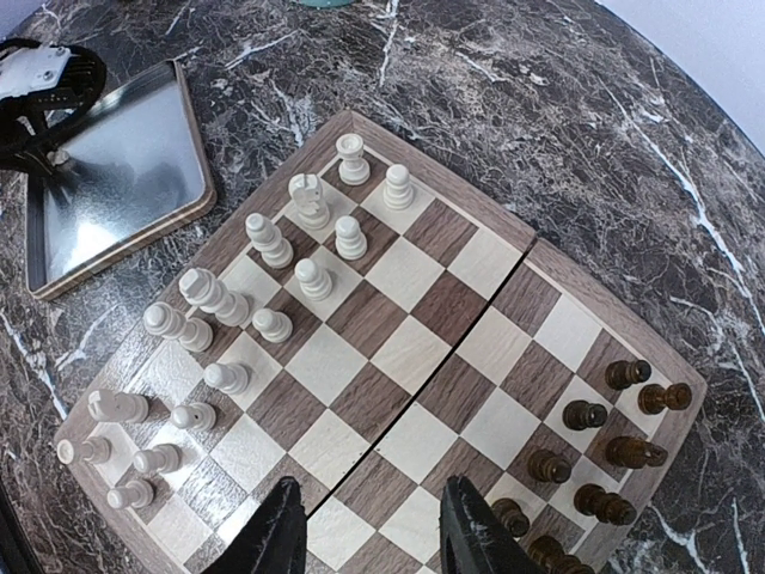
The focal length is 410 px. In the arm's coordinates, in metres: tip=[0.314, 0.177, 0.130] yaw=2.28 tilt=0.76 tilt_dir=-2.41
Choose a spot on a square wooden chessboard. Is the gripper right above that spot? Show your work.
Square wooden chessboard: at (452, 341)
Spot straight below the gripper: (378, 458)
Offset right in the image: about 0.037 m
Offset up in the image: about 0.057 m
Image right, in the arm's axes = (cos(yaw), sin(yaw)) = (cos(2.28), sin(2.28)) = (-0.651, 0.759)
Image up, in the arm's axes = (-sin(yaw), cos(yaw)) = (-0.759, -0.651)
Move = offset right * image right + offset up * image up = 0.037 * (-0.651, 0.759) + 0.057 * (-0.759, -0.651) = (-0.067, -0.009) m
Target = tip + move = (0.314, 0.177) + (-0.067, -0.009) = (0.247, 0.168) m
Distance to move = sqrt((-0.067)^2 + (-0.009)^2) = 0.068 m
Lined up (within 0.02 m)? 0.068 >= 0.02, so no
